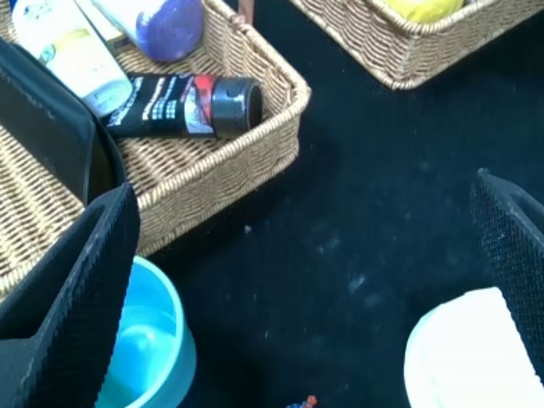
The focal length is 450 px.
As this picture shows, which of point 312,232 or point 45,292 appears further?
point 312,232

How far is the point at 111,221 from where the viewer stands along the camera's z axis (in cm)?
10.1

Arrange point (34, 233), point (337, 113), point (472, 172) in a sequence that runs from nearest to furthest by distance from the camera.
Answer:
point (34, 233), point (472, 172), point (337, 113)

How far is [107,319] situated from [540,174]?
0.379 m

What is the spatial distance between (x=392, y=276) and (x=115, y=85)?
258 mm

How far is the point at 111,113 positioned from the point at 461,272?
0.299 meters

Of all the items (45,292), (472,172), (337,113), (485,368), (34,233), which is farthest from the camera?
(337,113)

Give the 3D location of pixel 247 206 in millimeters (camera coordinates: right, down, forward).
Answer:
(-19, 2, 347)

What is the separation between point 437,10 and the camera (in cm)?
40.3

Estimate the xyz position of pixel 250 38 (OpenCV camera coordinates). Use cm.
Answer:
(-1.6, -12.7, 34.4)

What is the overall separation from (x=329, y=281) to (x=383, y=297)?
3.9 cm

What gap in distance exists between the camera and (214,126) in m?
0.337

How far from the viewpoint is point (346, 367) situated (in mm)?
290

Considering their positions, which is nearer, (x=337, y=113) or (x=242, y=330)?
(x=242, y=330)

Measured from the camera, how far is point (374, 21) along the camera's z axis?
388 mm

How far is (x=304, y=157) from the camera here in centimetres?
37.2

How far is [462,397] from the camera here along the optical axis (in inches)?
10.85

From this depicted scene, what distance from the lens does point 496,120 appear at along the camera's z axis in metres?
0.398

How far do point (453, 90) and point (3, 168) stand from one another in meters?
0.389

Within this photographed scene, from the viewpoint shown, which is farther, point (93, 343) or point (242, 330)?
point (242, 330)

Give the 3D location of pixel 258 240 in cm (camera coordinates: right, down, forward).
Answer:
(-1.0, 2.7, 33.3)

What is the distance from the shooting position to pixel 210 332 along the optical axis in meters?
0.299

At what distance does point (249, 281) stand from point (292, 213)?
2.50 inches
